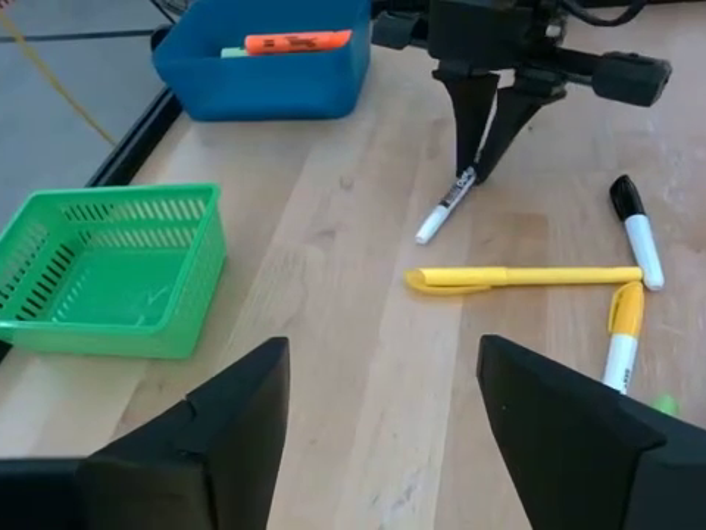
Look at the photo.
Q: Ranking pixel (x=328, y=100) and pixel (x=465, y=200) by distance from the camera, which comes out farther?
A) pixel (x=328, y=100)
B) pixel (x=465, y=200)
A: A
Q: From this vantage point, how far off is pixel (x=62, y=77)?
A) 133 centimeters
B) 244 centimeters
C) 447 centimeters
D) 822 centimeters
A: B
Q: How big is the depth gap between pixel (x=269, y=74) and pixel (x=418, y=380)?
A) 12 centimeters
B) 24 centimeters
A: A
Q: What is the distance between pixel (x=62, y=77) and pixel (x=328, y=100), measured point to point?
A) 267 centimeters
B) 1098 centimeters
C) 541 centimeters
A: A
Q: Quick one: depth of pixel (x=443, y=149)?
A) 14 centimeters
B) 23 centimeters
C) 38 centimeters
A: C
